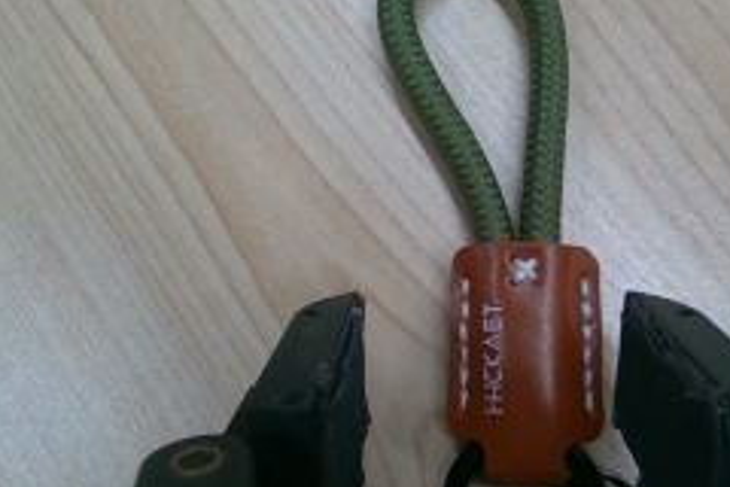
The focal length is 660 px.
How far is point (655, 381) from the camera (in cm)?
8.3
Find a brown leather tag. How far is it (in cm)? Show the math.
Pixel: (524, 375)
Endpoints: (526, 245), (526, 485)
Apparent size = 485 - 245 = 240 px
Real size ≈ 3.9 cm
Distance = focal length × real size / apparent size = 660 × 3.9 / 240 = 10.7 cm
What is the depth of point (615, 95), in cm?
12.4
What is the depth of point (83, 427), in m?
0.121
